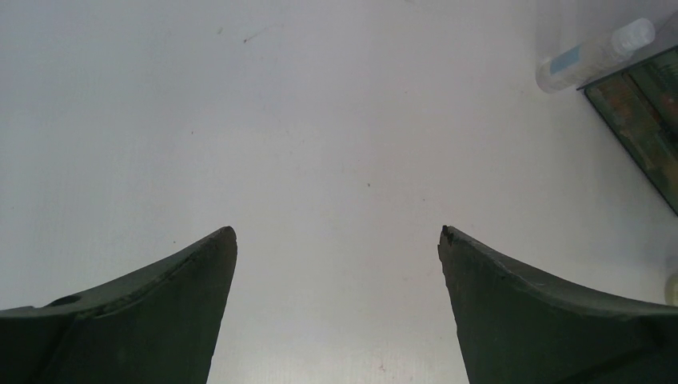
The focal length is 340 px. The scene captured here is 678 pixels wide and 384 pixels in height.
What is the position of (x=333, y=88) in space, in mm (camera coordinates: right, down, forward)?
(-8, -113, 372)

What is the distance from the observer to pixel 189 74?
336 mm

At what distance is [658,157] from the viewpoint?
0.43m

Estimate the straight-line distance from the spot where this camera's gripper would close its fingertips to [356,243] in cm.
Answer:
21.6

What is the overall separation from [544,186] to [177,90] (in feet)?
1.43

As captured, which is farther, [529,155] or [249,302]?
[529,155]

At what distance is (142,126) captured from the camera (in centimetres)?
32.1

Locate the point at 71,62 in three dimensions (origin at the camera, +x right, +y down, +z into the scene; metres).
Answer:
(-0.246, -0.119, 0.311)

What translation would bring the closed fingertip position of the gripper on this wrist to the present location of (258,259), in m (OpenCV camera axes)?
(-0.078, 0.047, 0.186)

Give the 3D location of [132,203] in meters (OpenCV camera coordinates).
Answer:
(-0.190, 0.010, 0.312)

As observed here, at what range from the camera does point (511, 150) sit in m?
0.42

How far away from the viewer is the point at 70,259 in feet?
0.97

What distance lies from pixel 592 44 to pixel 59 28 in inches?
21.14

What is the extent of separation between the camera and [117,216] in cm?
30.8

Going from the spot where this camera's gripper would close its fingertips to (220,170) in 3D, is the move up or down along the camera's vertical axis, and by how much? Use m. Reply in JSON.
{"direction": "up", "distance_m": 0.039}

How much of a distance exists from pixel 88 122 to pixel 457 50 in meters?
0.40

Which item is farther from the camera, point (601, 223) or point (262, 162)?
point (601, 223)

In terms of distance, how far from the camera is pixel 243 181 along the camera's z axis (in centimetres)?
33.9

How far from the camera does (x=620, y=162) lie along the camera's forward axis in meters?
0.47

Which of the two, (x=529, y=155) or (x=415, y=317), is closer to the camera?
(x=415, y=317)

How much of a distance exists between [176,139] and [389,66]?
0.794 ft

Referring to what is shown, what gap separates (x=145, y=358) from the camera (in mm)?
80

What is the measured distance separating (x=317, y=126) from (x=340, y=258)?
14.1 cm

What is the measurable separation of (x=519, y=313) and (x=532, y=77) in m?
0.45

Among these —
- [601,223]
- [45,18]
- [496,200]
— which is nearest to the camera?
[45,18]

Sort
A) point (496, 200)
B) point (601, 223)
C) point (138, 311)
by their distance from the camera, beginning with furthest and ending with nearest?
1. point (601, 223)
2. point (496, 200)
3. point (138, 311)

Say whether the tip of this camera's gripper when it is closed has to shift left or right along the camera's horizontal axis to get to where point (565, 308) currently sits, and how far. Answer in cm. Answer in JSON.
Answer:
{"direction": "right", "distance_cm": 4.5}
